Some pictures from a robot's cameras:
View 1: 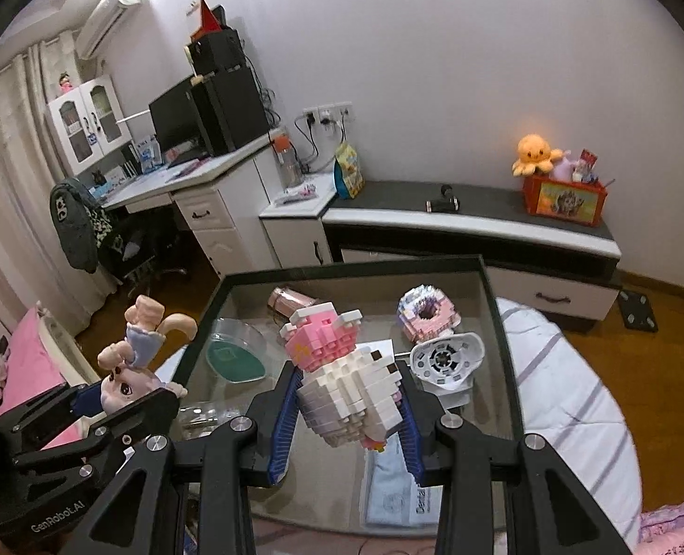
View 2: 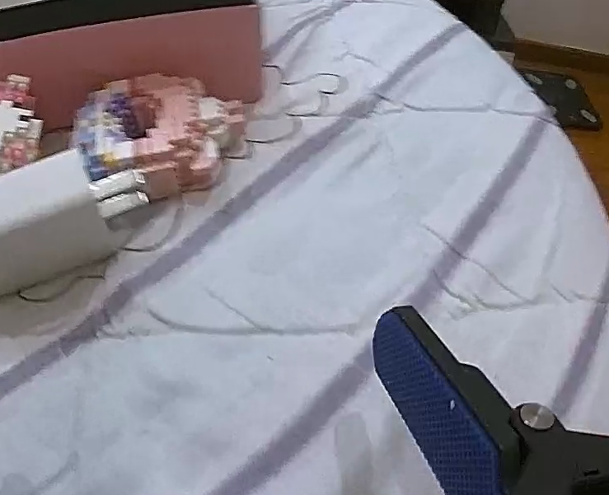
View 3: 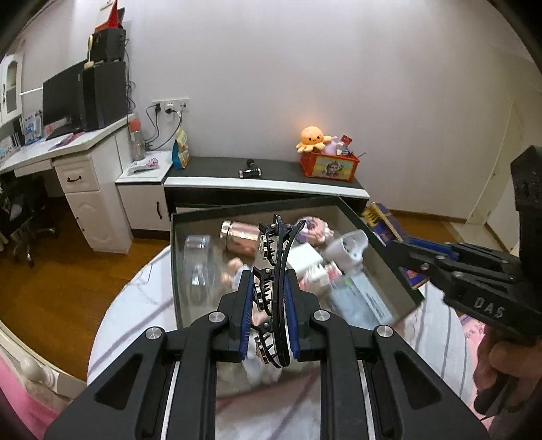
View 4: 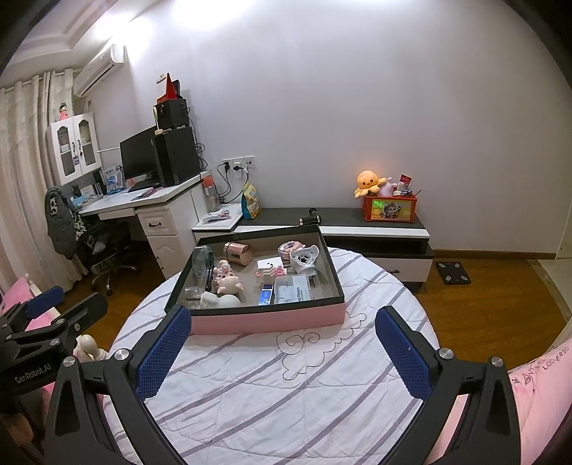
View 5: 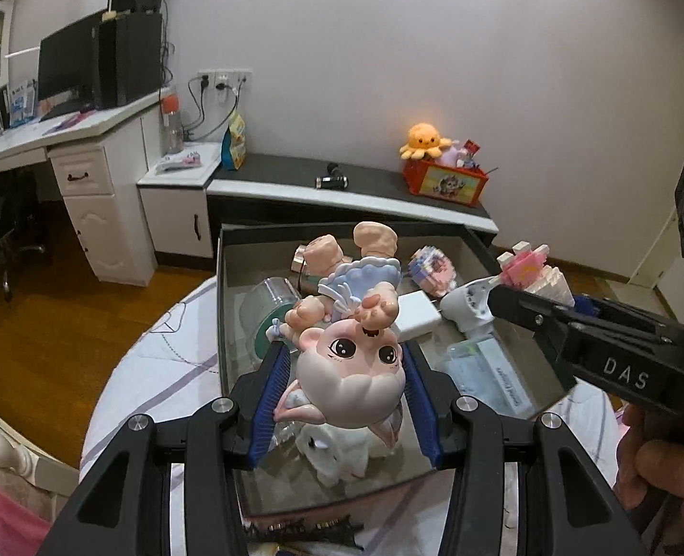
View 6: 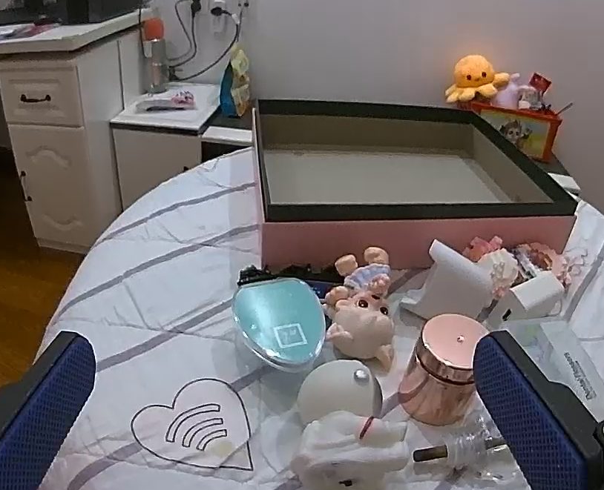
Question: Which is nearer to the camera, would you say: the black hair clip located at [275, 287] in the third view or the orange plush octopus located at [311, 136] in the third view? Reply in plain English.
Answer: The black hair clip sits closer.

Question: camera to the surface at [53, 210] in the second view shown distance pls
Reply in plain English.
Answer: It's roughly 5.1 inches from the lens.

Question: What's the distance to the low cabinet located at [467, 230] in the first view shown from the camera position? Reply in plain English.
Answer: Roughly 35.2 inches from the viewpoint.

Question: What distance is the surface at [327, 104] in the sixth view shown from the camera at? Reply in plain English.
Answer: Roughly 20.2 inches.

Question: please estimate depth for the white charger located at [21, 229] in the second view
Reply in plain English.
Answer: Approximately 5.0 inches.

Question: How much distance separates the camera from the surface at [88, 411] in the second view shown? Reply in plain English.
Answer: Around 5.0 inches.

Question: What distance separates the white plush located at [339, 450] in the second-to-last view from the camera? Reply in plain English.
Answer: Looks like 5.7 inches.

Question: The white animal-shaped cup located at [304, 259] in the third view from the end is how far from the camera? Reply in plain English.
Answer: About 16.8 inches from the camera.

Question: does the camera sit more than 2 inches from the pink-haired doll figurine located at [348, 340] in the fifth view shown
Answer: yes

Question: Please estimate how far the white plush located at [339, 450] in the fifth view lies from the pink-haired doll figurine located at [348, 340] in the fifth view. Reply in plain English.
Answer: My estimate is 3.6 inches.

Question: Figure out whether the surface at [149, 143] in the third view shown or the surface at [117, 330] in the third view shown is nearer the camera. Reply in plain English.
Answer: Should be the surface at [117, 330] in the third view shown.

